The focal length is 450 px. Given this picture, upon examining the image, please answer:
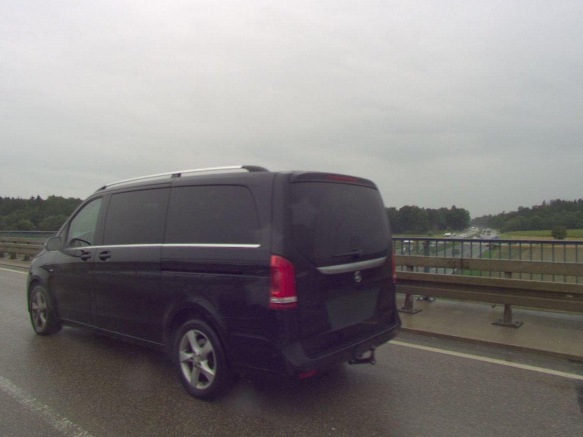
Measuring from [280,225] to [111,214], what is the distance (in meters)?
2.34

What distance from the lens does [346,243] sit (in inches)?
109

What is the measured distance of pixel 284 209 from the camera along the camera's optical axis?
308cm

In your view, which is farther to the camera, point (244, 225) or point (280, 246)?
point (244, 225)

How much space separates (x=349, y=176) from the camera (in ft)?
9.45

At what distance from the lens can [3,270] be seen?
41.2ft

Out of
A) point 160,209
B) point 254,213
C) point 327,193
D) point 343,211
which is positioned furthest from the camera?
point 160,209

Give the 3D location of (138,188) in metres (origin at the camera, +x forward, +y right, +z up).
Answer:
(4.30, -1.50, 0.29)

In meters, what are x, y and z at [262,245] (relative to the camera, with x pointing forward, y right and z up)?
(3.14, -0.20, -0.18)

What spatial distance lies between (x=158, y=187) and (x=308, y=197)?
1798 mm

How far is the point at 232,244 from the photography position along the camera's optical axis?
10.9 ft

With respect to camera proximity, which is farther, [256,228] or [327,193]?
[256,228]

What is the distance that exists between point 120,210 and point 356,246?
2.77 metres

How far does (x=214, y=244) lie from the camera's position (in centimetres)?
349

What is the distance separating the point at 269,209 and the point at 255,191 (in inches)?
17.1

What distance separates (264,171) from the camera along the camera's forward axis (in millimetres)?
3189

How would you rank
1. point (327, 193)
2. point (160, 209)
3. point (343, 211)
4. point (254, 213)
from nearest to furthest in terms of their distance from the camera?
point (343, 211)
point (327, 193)
point (254, 213)
point (160, 209)

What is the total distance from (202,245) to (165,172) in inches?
42.8

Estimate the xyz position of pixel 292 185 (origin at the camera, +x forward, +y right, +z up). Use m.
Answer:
(2.95, 0.01, 0.21)

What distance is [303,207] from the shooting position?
303 centimetres

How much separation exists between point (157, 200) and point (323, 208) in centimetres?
171

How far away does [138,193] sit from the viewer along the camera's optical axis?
424cm

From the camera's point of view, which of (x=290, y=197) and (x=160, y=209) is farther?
(x=160, y=209)
